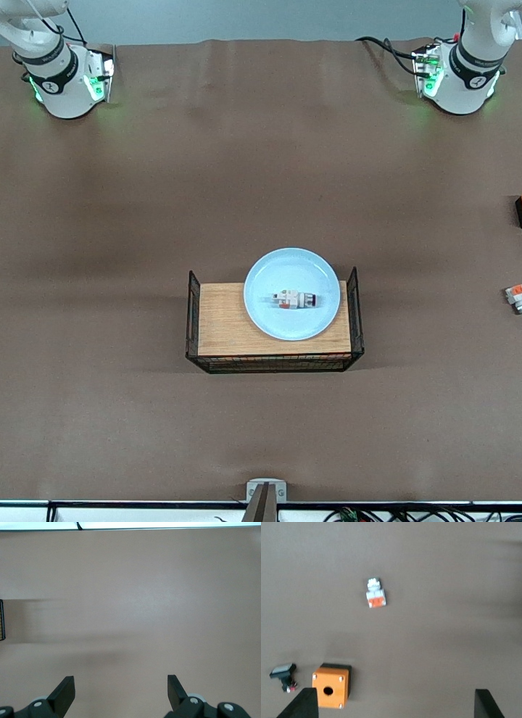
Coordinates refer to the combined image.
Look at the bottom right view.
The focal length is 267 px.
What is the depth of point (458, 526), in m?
0.589
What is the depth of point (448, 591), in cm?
61.0
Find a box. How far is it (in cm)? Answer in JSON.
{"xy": [332, 686], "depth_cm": 57.8}
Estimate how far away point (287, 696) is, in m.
0.649
